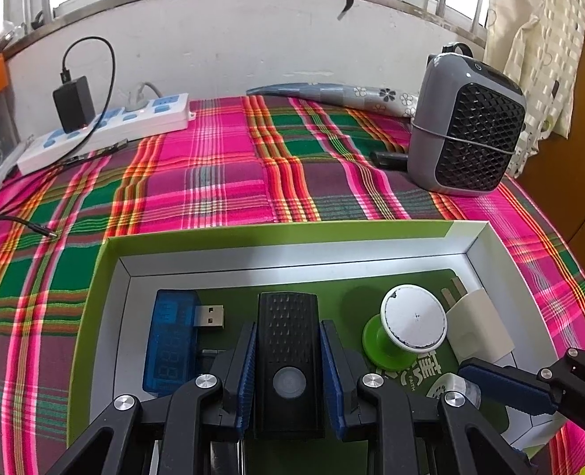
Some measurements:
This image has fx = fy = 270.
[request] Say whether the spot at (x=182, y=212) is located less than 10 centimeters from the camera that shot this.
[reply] no
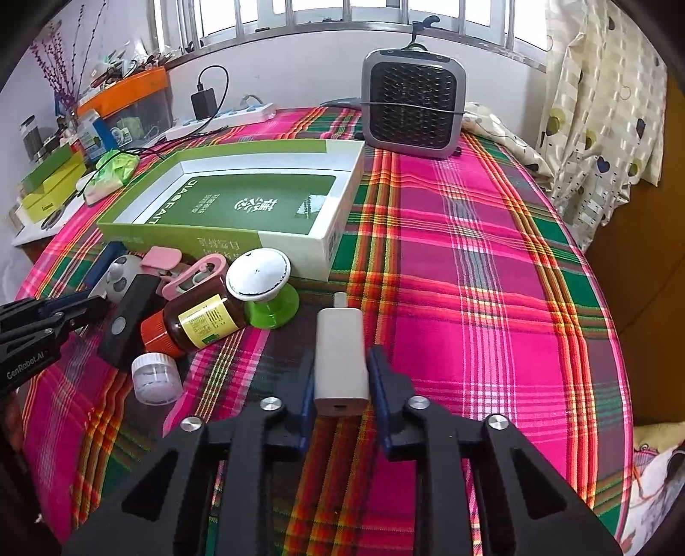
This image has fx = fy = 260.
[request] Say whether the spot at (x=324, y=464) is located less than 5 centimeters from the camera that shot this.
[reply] no
